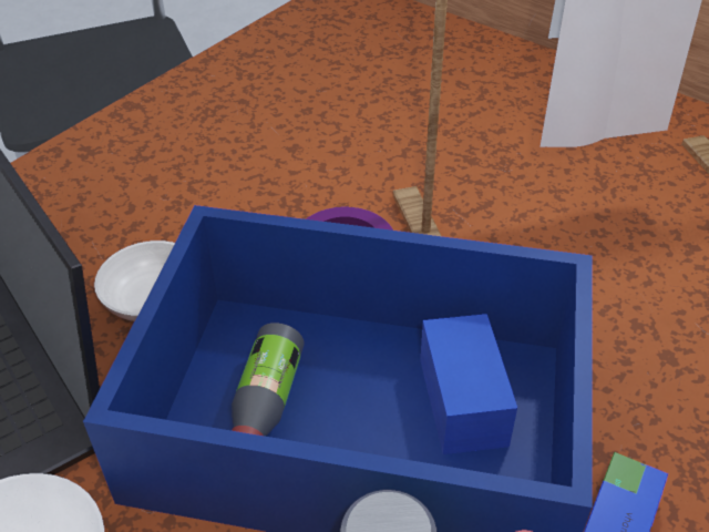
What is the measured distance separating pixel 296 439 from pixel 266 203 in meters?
0.341

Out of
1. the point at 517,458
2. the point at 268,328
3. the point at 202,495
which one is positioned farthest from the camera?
the point at 268,328

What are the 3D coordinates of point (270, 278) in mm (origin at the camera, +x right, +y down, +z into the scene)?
(-85, 13, 868)

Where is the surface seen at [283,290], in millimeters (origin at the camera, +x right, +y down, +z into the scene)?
(-73, 25, 877)

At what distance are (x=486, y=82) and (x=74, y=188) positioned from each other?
577mm

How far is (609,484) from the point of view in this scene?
707 millimetres

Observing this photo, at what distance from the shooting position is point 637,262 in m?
0.947

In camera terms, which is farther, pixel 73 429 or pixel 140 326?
pixel 73 429

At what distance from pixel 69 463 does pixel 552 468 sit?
0.426 m

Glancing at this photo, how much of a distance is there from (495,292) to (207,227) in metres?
0.285

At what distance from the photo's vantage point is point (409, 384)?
82.5cm

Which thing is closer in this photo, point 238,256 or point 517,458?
point 517,458

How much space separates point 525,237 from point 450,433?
312 mm

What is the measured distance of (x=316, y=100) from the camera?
3.875 feet

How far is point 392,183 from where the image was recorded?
1.050 meters

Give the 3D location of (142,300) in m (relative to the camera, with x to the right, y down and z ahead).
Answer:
(-0.224, 0.037, 0.905)

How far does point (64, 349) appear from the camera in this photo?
754 mm

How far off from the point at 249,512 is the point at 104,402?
14.8cm

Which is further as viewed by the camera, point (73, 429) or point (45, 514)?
point (73, 429)

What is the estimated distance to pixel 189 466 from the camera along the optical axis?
66.8cm

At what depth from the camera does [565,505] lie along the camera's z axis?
0.604 m

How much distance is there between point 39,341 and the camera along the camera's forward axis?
2.792 ft

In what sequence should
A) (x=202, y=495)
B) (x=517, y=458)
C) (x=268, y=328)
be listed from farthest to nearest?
(x=268, y=328)
(x=517, y=458)
(x=202, y=495)
